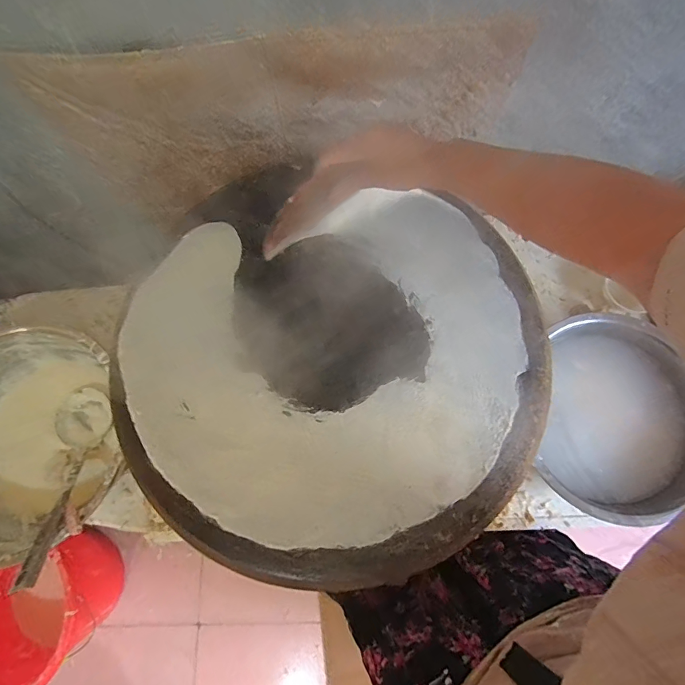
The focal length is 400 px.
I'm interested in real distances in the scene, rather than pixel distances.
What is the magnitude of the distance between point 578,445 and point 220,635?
1.129 m

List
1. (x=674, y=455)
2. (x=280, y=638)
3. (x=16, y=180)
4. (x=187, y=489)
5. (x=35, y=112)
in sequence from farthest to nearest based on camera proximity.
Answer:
(x=280, y=638)
(x=16, y=180)
(x=674, y=455)
(x=35, y=112)
(x=187, y=489)

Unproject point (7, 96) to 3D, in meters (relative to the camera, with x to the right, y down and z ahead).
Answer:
(-0.465, -0.341, 0.551)

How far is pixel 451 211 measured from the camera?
21.26 inches

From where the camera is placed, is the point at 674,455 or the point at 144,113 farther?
the point at 674,455

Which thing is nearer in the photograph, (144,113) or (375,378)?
(375,378)

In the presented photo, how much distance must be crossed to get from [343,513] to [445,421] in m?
0.158

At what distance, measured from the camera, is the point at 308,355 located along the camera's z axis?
48.1 cm

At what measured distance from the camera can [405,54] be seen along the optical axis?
1.675 ft

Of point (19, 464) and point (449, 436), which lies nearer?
point (449, 436)

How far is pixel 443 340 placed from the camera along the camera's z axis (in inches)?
19.45

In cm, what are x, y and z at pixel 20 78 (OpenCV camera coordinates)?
(-41.8, -34.3, 51.5)

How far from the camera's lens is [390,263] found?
0.517 metres

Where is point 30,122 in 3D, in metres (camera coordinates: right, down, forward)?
(-0.474, -0.334, 0.603)

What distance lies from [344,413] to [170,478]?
0.212 metres

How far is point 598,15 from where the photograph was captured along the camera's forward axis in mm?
479

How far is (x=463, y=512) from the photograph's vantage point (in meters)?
0.446

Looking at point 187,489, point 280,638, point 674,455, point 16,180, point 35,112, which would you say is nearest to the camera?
point 187,489

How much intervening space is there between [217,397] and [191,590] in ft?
3.361

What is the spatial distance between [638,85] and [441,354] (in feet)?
1.697

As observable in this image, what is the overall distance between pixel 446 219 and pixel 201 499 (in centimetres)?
46.4

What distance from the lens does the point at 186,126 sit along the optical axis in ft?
1.997

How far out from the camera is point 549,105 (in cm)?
61.4
